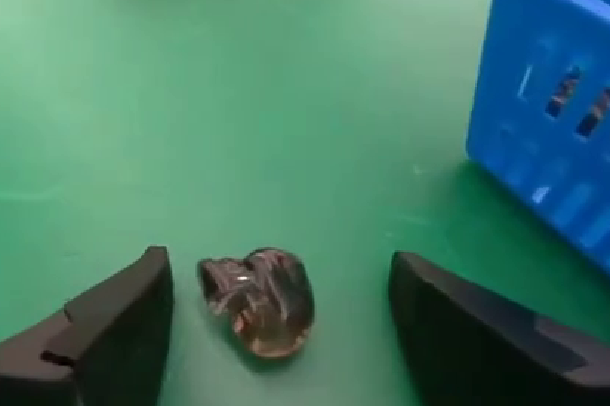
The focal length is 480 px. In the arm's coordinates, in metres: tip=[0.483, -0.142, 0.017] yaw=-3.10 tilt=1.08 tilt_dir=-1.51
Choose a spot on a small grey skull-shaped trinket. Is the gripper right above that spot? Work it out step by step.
Small grey skull-shaped trinket: pixel (258, 303)
Where the gripper would land: (285, 271)
Offset right in the image ~ -0.006 m
Offset up in the image ~ -0.011 m
Image right, in the arm's axes = (cos(yaw), sin(yaw)) = (cos(-3.10), sin(-3.10)) = (-0.999, -0.042)
Image up, in the arm's axes = (-sin(yaw), cos(yaw)) = (0.042, -0.999)
Move = offset right * image right + offset up * image up = -0.006 * (-0.999, -0.042) + (-0.011) * (0.042, -0.999) = (0.006, 0.011) m
Target = tip + move = (0.483, -0.142) + (0.006, 0.011) = (0.489, -0.131) m
Length of the move = sqrt(0.006**2 + 0.011**2) = 0.013 m
Lined up (within 0.02 m)? 0.013 < 0.02, so yes
